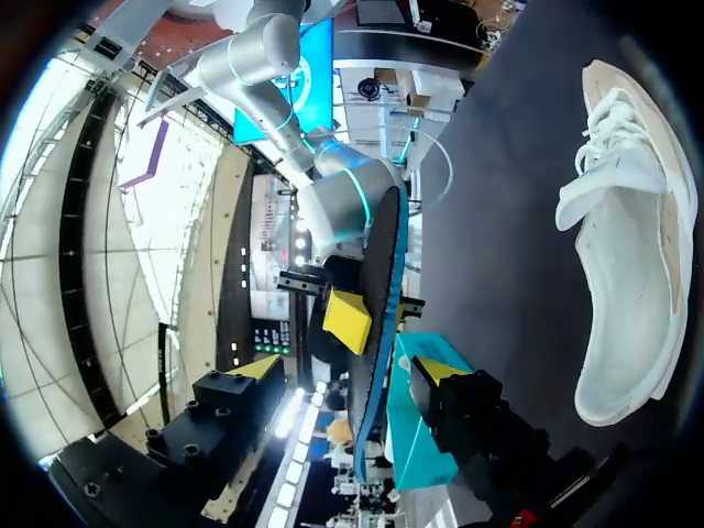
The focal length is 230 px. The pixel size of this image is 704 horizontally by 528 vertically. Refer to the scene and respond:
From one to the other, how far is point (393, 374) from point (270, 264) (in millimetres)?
6207

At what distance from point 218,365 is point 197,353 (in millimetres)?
695

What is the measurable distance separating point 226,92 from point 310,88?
108.5cm

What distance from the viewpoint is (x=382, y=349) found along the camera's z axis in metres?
0.09

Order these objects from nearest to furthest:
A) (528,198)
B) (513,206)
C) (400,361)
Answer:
1. (528,198)
2. (513,206)
3. (400,361)

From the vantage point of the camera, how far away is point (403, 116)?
233.8 cm

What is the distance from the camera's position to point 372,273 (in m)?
0.12

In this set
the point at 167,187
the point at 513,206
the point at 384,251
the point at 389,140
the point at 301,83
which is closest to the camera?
the point at 384,251

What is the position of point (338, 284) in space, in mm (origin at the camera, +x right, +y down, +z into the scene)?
(-10, 13, 210)

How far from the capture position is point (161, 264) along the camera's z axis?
13.207ft

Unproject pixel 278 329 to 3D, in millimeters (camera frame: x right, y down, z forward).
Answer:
(-2118, 1790, 6600)

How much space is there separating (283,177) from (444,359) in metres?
6.51

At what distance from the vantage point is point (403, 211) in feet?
0.33

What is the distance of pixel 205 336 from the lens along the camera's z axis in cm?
487.6

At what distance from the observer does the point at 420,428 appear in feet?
1.08

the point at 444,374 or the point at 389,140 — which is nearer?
the point at 444,374

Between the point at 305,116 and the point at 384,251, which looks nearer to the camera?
the point at 384,251

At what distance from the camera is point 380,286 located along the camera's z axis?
10.6 cm

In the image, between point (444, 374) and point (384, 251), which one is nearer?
point (444, 374)

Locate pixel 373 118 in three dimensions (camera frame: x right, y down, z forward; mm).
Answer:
(425, -2697, 3500)

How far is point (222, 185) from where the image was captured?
509.1 centimetres

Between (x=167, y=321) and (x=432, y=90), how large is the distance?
642.9 cm

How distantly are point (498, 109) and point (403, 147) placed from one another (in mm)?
4805
